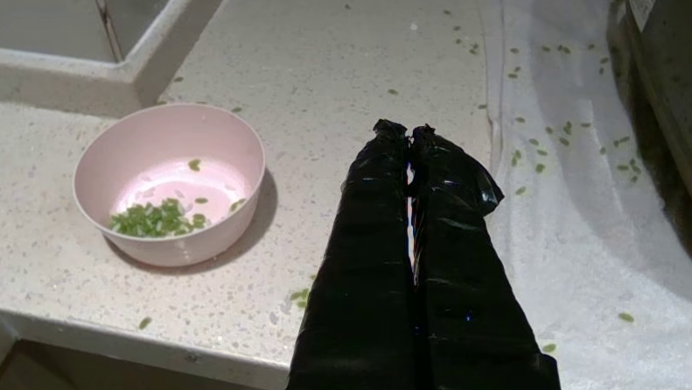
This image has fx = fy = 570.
- How far is it from the surface at 203,23 over to the surface at 10,28?
- 16.5cm
- distance from camera to the surface at 459,93?
- 48.7cm
- Let me check the distance from the surface at 213,372 to the surface at 196,148.
- 16.1cm
- Given 90cm, is the surface at 196,148 nearer the camera than that?
- yep
